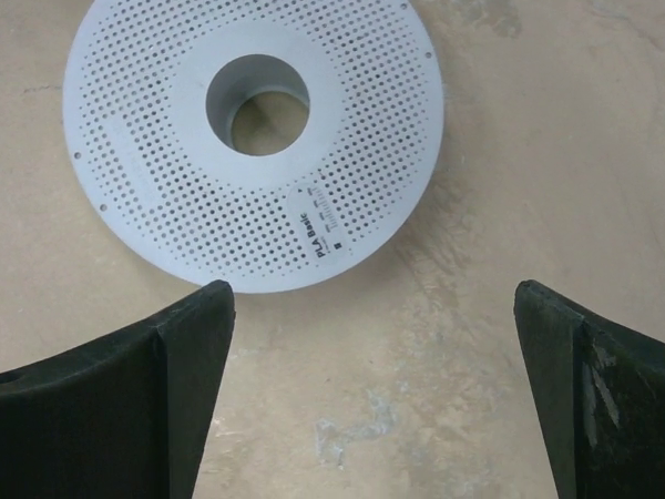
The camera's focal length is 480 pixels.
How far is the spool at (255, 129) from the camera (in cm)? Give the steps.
Physical size ≈ 19.6 cm
Opposite edges: (64, 129), (441, 129)
Apparent size = 441 - 64 = 377 px
Distance = focal length × physical size / apparent size = 480 × 19.6 / 377 = 25.0 cm
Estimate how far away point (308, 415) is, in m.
0.319
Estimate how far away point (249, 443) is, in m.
0.315
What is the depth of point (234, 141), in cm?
31.8
